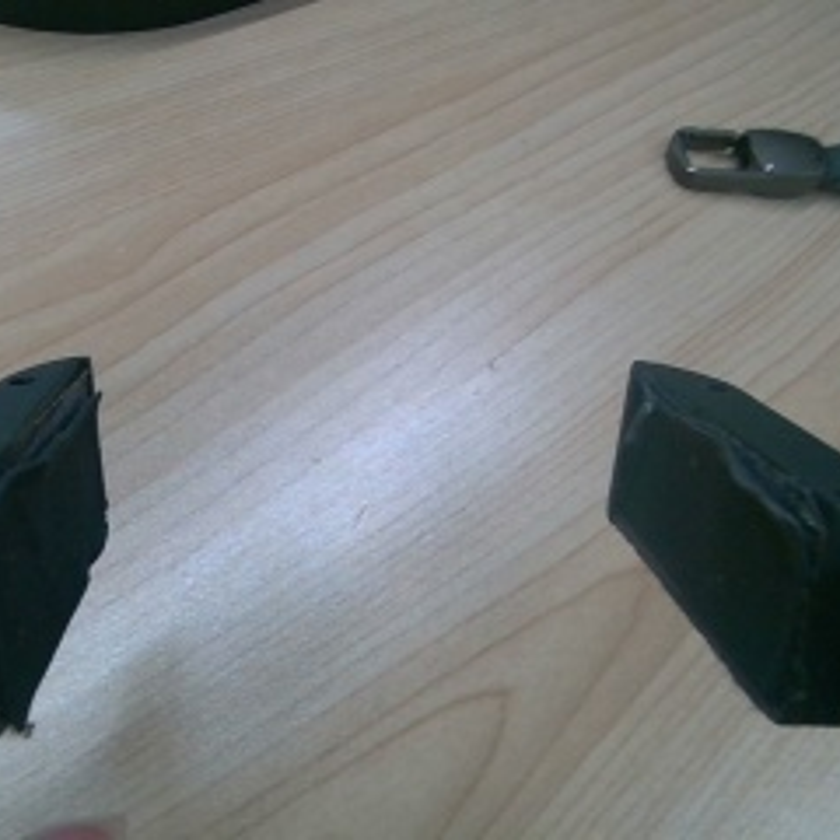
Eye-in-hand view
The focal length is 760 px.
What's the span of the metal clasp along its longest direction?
4.3 centimeters.
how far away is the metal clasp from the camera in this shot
21.2 centimeters.
